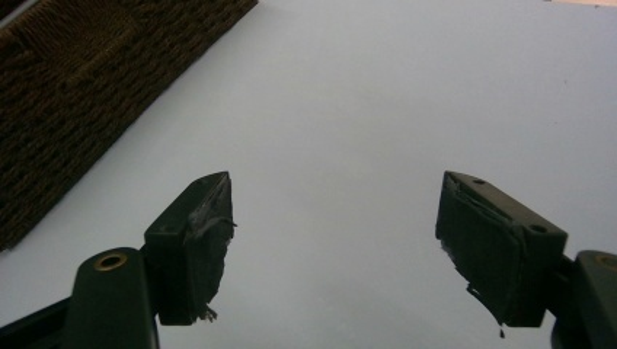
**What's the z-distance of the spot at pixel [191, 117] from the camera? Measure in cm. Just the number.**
30.6

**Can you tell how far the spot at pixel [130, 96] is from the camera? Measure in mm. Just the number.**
306

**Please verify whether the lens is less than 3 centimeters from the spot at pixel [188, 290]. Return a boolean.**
False

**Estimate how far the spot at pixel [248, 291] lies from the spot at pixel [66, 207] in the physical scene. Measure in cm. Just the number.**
20.2

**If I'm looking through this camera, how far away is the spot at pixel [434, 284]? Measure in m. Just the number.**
0.185

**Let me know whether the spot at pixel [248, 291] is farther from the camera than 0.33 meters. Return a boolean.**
False

